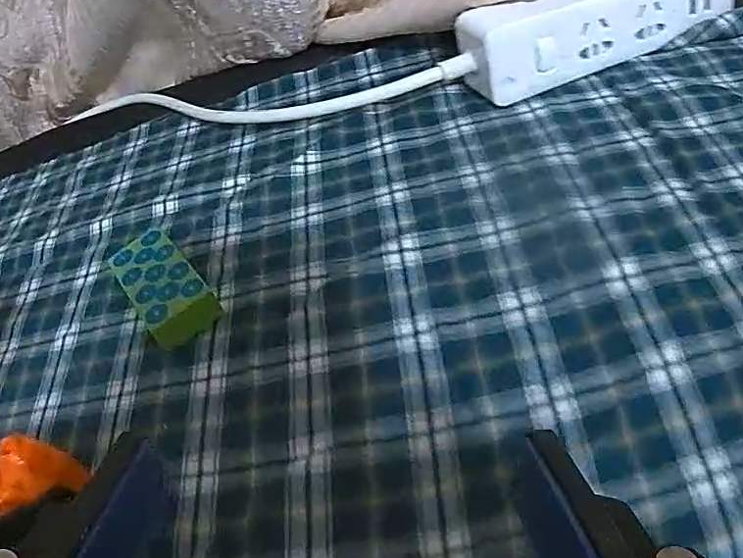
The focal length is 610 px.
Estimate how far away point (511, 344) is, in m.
0.190
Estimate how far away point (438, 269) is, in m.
0.222
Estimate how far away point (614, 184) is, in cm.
22.7
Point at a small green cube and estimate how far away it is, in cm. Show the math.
Location: (166, 291)
Edge pixels: (134, 306), (192, 268)
Size in the image = √((192 − 134)² + (306 − 268)²) = 69 px
Actual size ≈ 2.8 cm
Distance from the camera = focal length × actual size / size in the image = 610 × 2.8 / 69 = 24.8 cm
